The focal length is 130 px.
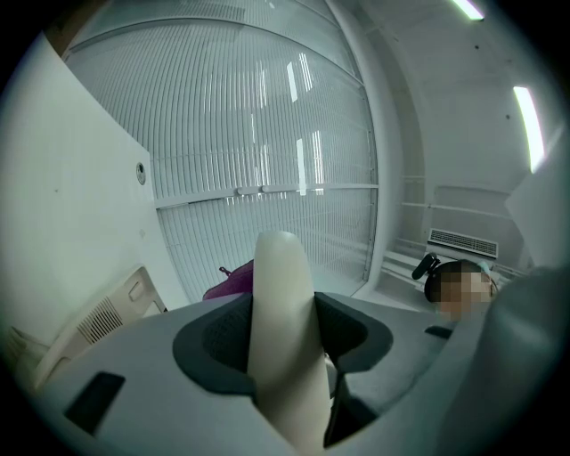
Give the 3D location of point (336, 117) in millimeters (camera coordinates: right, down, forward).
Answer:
(358, -777, 766)

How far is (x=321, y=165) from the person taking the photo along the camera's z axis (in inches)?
29.60

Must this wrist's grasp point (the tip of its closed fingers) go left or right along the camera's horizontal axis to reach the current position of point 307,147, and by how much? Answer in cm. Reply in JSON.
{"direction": "right", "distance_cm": 11.5}

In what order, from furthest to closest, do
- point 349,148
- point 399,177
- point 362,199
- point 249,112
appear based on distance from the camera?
point 399,177 > point 362,199 > point 349,148 > point 249,112

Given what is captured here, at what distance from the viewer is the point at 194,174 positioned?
1.419 feet

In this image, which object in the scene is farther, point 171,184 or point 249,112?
point 249,112

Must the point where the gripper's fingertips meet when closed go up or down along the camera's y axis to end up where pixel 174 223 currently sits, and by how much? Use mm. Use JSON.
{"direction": "up", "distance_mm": 68}

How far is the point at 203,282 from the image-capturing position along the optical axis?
0.522 meters

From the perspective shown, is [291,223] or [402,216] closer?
[291,223]

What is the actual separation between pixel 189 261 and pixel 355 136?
4.574 feet

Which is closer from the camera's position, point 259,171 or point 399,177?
point 259,171

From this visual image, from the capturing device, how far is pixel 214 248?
0.529 metres

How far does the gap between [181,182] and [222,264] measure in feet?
1.234

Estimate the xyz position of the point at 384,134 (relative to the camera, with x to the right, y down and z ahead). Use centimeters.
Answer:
(109.9, -103.6, 112.6)

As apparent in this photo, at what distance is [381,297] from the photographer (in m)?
1.460

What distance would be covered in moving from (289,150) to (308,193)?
0.836 feet

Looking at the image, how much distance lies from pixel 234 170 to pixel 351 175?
84.6cm

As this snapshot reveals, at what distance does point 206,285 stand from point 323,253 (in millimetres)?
725

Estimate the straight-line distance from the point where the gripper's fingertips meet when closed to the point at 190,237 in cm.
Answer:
53.1

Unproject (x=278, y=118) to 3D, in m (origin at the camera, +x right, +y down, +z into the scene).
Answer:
(-0.035, -0.535, 0.563)

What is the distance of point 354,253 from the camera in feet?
3.783

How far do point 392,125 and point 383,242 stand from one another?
1582 mm

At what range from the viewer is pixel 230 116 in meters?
0.451

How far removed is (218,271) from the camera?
552 mm

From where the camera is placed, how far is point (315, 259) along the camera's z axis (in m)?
0.866

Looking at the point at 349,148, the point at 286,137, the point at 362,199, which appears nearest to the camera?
the point at 286,137

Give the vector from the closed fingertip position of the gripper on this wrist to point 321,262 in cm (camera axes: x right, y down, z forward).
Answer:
(23.8, 19.3, 79.1)
